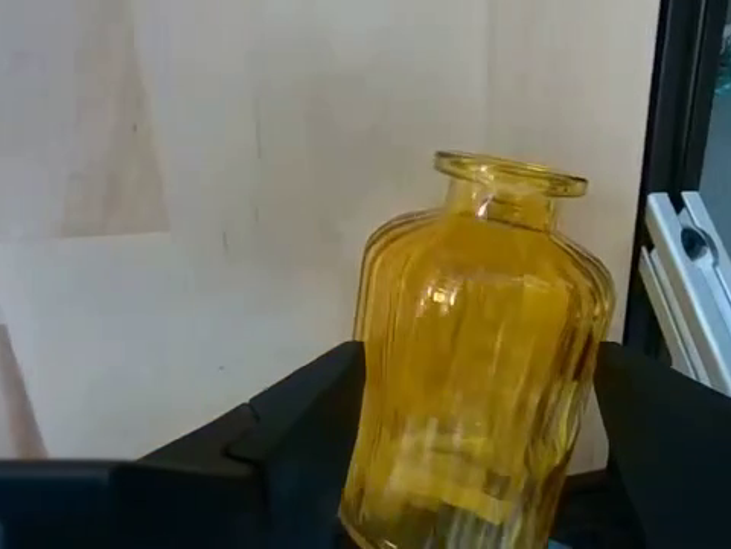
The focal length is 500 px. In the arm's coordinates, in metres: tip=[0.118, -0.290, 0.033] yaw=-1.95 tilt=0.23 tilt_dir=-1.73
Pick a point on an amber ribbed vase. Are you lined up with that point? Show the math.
Amber ribbed vase: at (475, 336)
Spot straight below the gripper: (487, 365)
Offset right in the picture ≈ -0.005 m
Offset up in the picture ≈ 0.011 m
Picture right, in the arm's axes = (cos(yaw), sin(yaw)) = (cos(-1.95), sin(-1.95)) = (-0.370, -0.929)
Picture up, in the arm's axes = (-sin(yaw), cos(yaw)) = (0.929, -0.370)
Move = offset right · picture right + offset up · picture up = -0.005 · (-0.370, -0.929) + 0.011 · (0.929, -0.370) = (0.012, 0.001) m
Goal = tip + move = (0.118, -0.290) + (0.012, 0.001) = (0.130, -0.289) m
Length of the move = √(0.012² + 0.001²) = 0.012 m
Lined up (within 0.02 m)? 0.012 < 0.02, so yes
